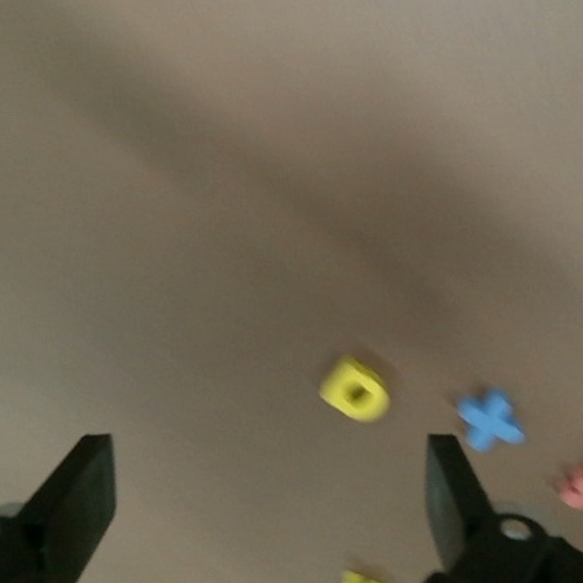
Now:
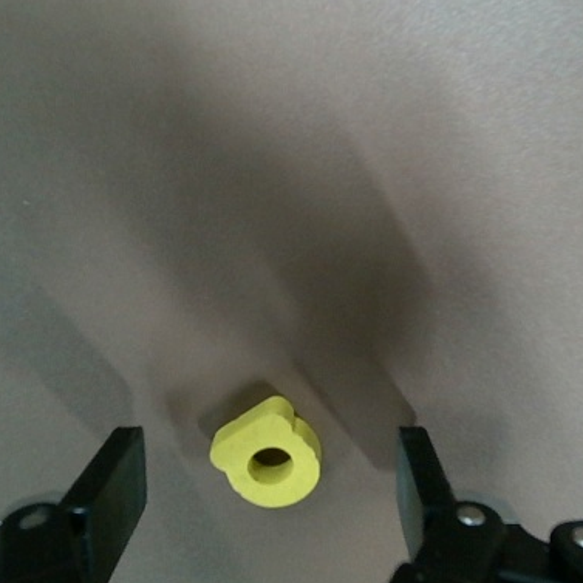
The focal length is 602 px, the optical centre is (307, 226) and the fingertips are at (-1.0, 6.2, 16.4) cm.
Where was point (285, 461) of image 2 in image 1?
[366, 394]
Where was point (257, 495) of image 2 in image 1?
[352, 413]
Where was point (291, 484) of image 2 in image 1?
[372, 408]
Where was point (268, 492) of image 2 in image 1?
[357, 412]
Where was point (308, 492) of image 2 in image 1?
[384, 414]
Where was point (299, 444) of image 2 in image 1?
[368, 381]
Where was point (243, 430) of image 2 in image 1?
[336, 379]
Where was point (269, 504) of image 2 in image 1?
[360, 420]
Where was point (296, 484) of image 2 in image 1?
[372, 404]
